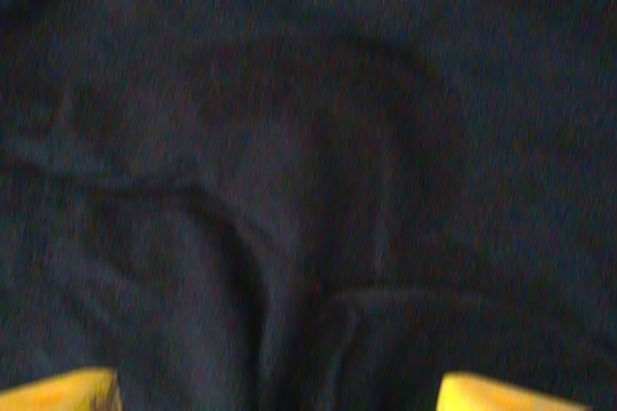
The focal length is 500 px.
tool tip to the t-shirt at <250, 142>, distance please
6.4 inches

